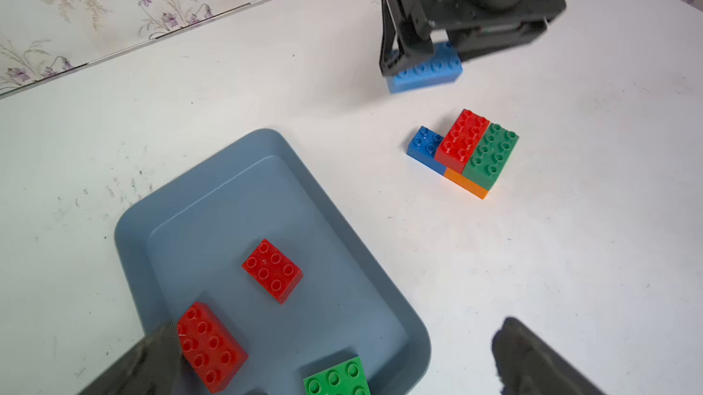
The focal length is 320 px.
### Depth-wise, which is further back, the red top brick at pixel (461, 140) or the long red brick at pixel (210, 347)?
The red top brick is further.

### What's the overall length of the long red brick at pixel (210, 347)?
It's 67 mm long.

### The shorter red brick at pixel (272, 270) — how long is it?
close to 51 mm

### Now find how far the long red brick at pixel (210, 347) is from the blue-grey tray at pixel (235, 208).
roughly 130 mm

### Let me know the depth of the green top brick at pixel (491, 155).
About 329 mm from the camera.

